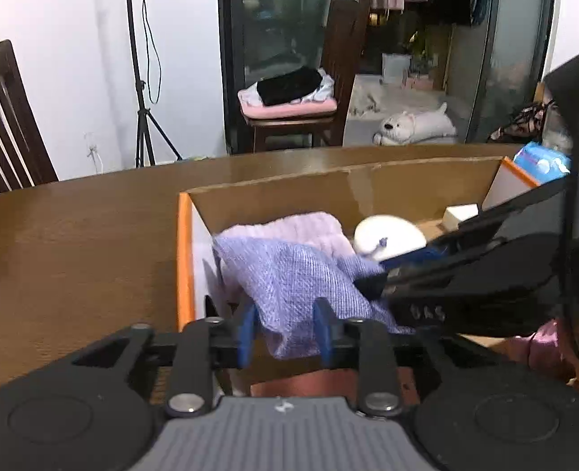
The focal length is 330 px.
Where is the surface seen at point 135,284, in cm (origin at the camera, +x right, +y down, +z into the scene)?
(-12.9, 4.1, 25.7)

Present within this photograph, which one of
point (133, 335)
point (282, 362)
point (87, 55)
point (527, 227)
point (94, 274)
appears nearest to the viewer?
point (133, 335)

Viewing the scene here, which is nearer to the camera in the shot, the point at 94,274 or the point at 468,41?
the point at 94,274

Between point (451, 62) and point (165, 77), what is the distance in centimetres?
285.1

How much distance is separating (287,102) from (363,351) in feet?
4.52

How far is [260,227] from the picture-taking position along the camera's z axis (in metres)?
0.25

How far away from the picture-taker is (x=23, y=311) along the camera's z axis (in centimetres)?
22.1

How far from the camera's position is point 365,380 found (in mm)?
70

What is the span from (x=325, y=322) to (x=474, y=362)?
0.174 feet

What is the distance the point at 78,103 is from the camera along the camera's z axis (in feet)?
3.43

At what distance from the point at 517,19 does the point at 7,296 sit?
2.66 metres

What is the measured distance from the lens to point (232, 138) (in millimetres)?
1717

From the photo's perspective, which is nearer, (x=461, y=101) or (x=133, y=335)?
(x=133, y=335)

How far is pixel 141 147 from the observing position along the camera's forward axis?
4.827 ft

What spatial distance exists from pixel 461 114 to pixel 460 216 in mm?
2573

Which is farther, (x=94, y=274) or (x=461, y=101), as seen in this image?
(x=461, y=101)

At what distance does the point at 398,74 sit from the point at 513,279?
142.73 inches

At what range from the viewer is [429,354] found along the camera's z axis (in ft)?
0.26

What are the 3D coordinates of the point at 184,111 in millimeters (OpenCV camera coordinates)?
(-522, -611, 1522)

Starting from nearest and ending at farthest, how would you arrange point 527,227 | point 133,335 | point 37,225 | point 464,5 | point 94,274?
point 133,335 → point 527,227 → point 94,274 → point 37,225 → point 464,5

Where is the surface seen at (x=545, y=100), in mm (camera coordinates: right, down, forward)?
(1773, -912, 1660)

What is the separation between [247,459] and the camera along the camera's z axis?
0.05 metres

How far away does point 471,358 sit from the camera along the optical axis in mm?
77
